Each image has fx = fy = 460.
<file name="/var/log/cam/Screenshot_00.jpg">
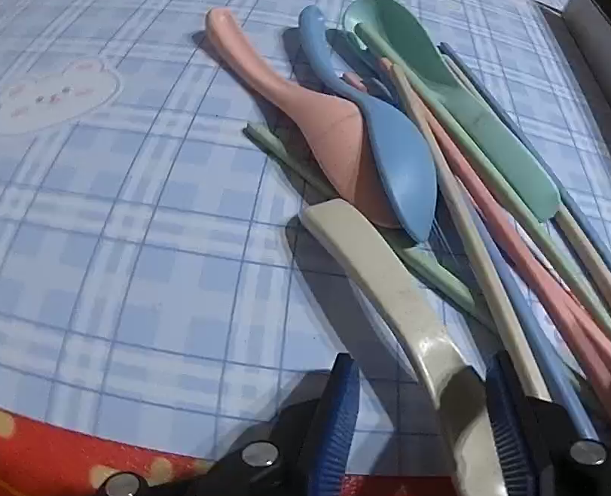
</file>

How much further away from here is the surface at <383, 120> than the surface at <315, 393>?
3.0 centimeters
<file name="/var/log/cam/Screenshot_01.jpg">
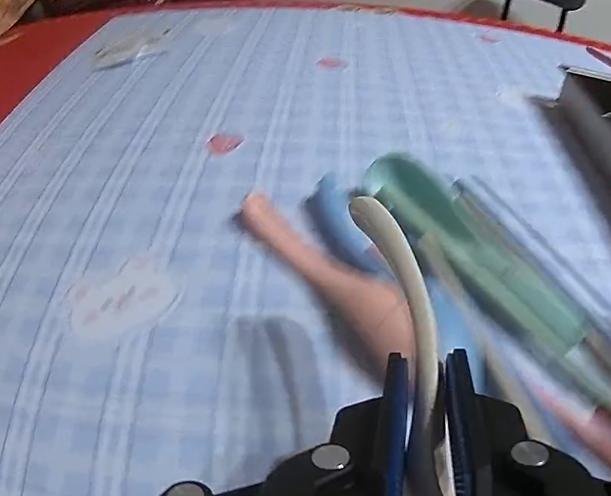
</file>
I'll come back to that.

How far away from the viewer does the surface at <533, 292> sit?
20.0 centimeters
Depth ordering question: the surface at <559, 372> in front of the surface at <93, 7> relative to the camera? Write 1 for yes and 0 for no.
1
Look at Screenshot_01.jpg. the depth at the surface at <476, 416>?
8.5 centimeters
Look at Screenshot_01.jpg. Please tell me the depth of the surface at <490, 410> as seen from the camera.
8.8 centimeters
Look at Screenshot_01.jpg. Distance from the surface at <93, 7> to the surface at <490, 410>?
84.0 centimeters
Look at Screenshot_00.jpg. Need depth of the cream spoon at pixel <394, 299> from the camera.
12.7 centimeters
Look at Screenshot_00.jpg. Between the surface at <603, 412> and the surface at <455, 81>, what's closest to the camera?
the surface at <603, 412>
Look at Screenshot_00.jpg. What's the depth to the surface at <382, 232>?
15.7 centimeters
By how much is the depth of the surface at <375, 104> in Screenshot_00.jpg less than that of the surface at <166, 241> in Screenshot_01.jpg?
8.7 centimeters
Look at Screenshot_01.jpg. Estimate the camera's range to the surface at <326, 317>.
21.5 centimeters
